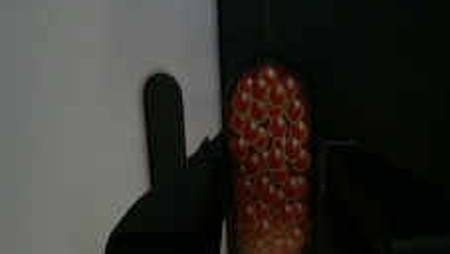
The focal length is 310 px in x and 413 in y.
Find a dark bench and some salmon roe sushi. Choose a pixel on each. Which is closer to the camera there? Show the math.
Dark bench: at (377, 90), depth ≈ 17.2 cm
Salmon roe sushi: at (268, 165), depth ≈ 12.5 cm
Comparison: 12.5 < 17.2
Closer: salmon roe sushi
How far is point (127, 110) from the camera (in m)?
0.187
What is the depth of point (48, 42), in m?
0.184
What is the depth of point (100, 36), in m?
0.181
